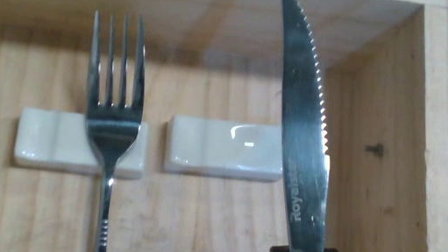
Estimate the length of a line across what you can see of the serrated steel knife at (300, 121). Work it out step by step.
True size: about 1.4 cm
Edge pixels: (282, 122), (324, 121)
Apparent size = sqrt((324 - 282)^2 + (122 - 121)^2) = 42 px
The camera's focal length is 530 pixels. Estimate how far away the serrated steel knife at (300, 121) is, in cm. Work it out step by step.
Distance from the camera = focal length * true size / apparent size = 530 * 1.4 / 42 = 17.7 cm
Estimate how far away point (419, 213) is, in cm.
27.2
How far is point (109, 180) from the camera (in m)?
0.31
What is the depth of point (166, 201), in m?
0.33
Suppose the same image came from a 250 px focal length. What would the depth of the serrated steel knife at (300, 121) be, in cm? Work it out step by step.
Distance from the camera = focal length * true size / apparent size = 250 * 1.4 / 42 = 8.3 cm
